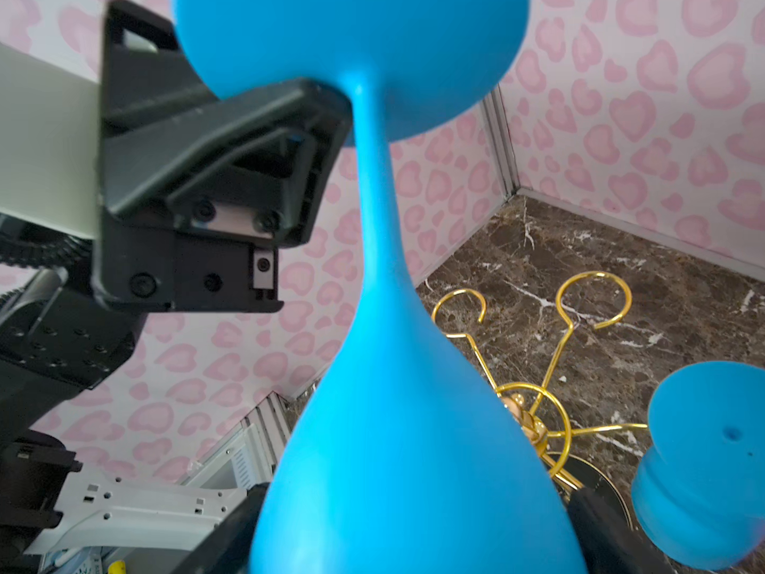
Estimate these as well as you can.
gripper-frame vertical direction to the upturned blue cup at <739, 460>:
down
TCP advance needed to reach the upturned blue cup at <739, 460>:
6 centimeters
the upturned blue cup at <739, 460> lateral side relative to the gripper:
right
